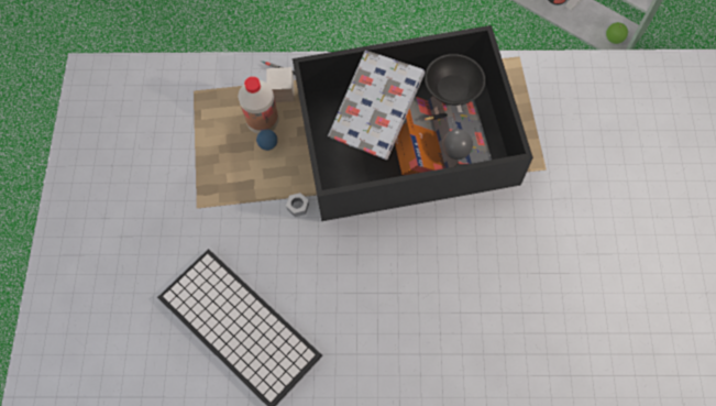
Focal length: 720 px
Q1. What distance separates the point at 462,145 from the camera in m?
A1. Approximately 1.32 metres.

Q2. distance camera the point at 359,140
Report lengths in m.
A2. 1.36 metres, roughly.

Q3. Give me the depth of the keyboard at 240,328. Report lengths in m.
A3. Close to 1.31 metres.

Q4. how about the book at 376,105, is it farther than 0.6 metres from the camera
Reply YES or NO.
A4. YES

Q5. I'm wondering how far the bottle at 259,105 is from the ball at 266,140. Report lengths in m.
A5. 0.08 metres or so.

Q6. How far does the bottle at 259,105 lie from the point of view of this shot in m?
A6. 1.40 metres.

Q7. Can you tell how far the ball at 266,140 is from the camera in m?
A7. Depth: 1.44 metres.

